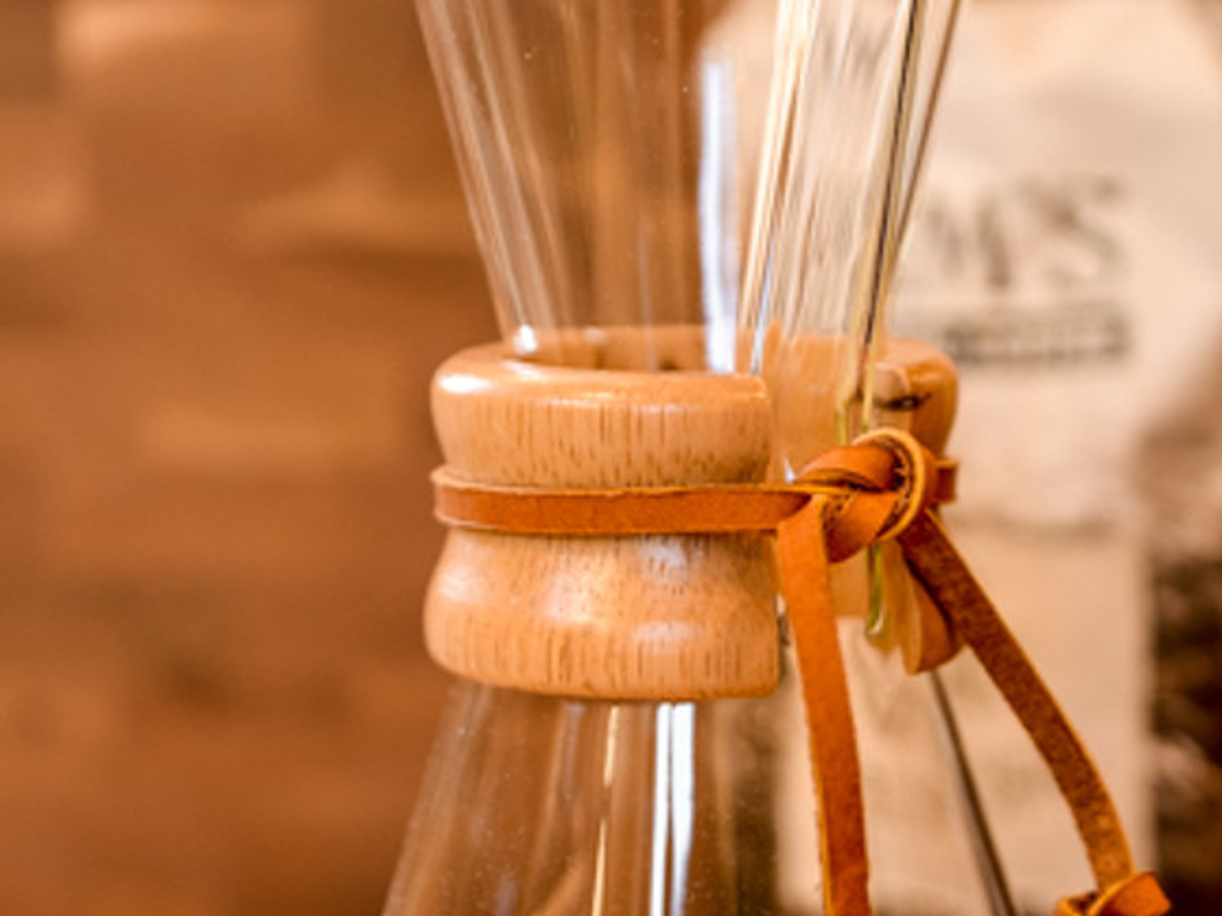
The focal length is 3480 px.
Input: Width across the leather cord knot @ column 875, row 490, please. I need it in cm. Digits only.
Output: 1.6
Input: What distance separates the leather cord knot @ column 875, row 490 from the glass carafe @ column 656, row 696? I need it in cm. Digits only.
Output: 3.6
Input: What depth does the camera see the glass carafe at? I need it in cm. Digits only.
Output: 40.7
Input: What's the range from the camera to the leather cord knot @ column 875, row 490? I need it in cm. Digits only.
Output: 41.2
